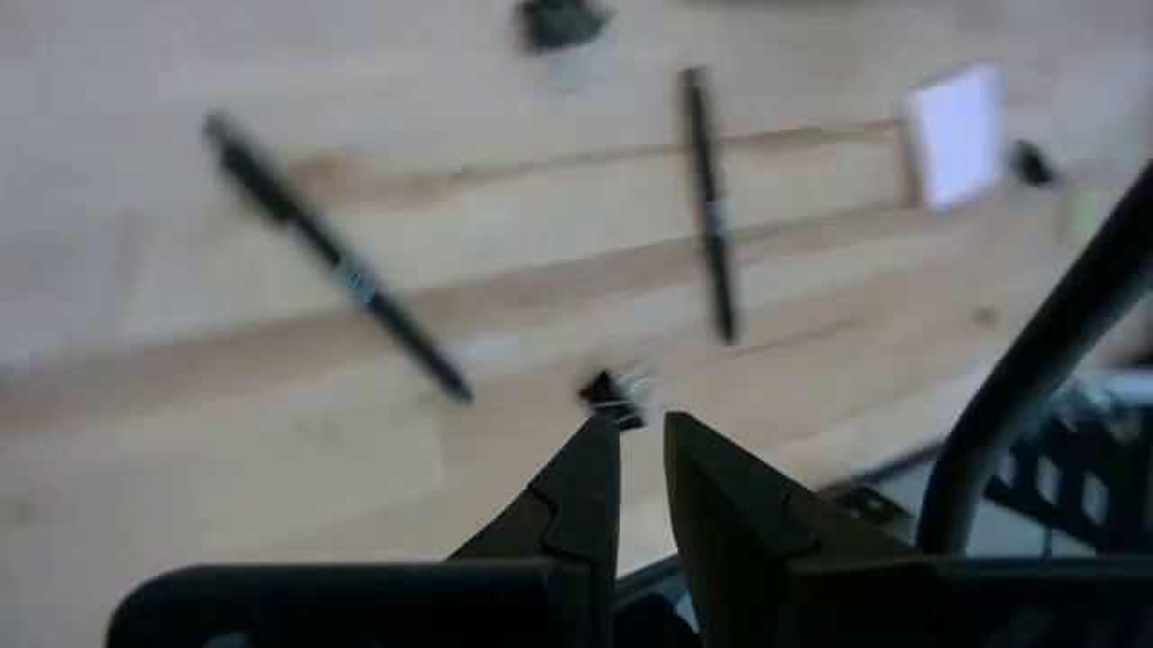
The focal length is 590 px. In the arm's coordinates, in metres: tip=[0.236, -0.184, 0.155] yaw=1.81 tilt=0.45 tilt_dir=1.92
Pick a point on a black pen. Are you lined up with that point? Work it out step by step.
Black pen: at (245, 164)
Where the gripper would land: (442, 273)
Offset right in the image ≈ -0.069 m
Offset up in the image ≈ 0.047 m
Image right, in the arm's axes = (cos(yaw), sin(yaw)) = (cos(1.81), sin(1.81)) = (-0.237, 0.972)
Image up, in the arm's axes = (-sin(yaw), cos(yaw)) = (-0.972, -0.237)
Move = offset right · image right + offset up · image up = -0.069 · (-0.237, 0.972) + 0.047 · (-0.972, -0.237) = (-0.029, -0.078) m
New position = tip + move = (0.236, -0.184) + (-0.029, -0.078) = (0.207, -0.262) m
Distance to move = √((-0.029)² + (-0.078)²) = 0.083 m
Lined up (within 0.02 m)? 0.083 ≥ 0.02, so no
